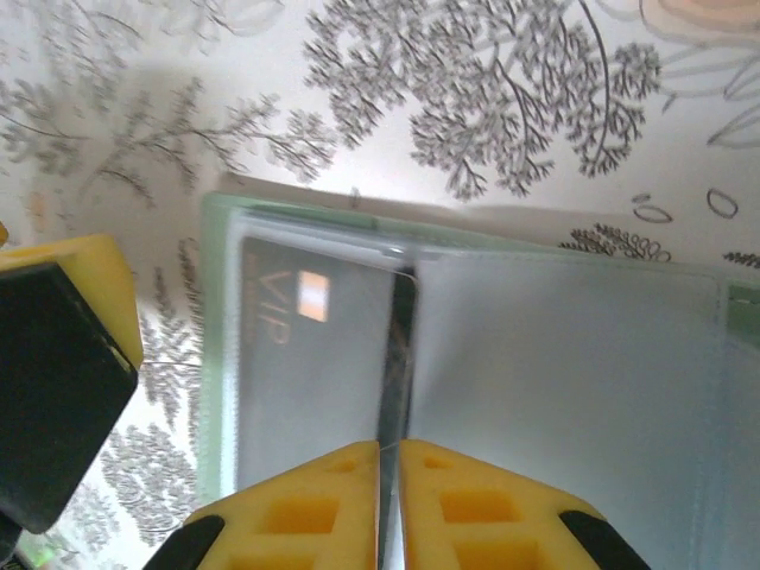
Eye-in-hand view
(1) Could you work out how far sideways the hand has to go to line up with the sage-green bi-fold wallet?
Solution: Right by 41mm
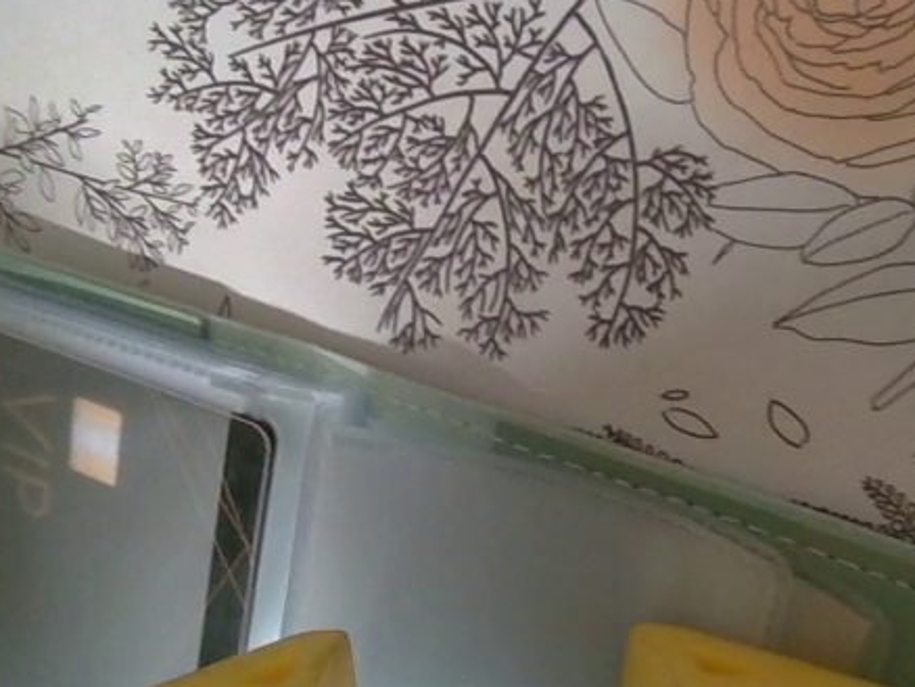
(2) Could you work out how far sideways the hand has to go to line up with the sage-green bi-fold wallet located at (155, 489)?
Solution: Left by 45mm
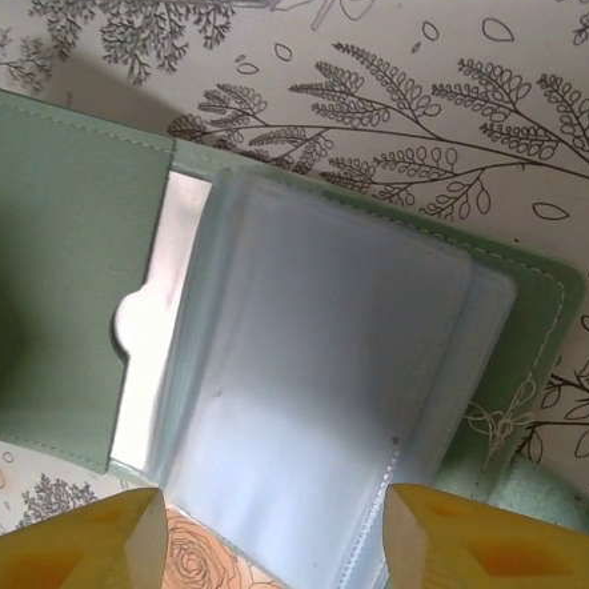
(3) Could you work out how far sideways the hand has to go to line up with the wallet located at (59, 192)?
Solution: Left by 57mm
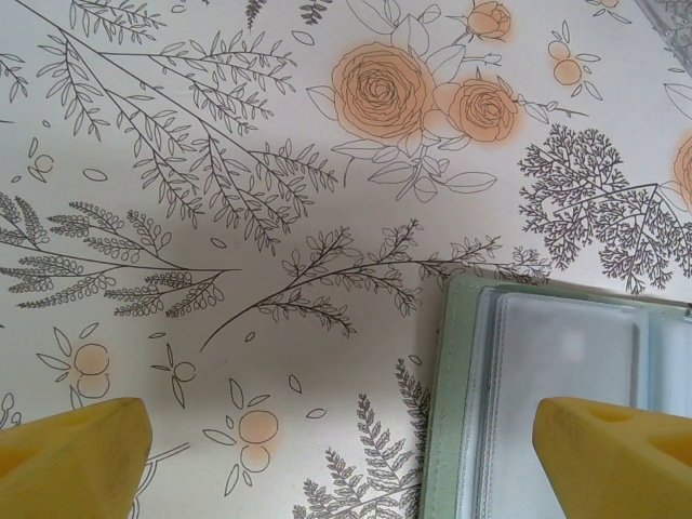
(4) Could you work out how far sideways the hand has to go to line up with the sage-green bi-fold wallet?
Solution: Right by 57mm
